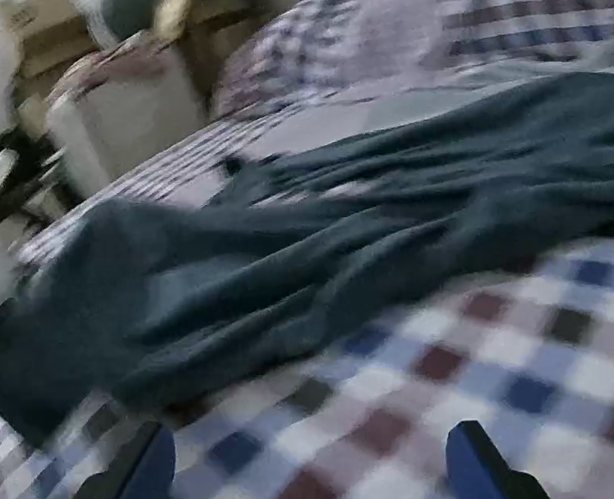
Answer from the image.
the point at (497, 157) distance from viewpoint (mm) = 370
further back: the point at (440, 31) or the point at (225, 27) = point at (225, 27)
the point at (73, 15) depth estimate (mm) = 1393
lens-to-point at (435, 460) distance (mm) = 166
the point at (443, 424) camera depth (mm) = 180
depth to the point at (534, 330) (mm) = 206
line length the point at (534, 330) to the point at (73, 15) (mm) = 1784
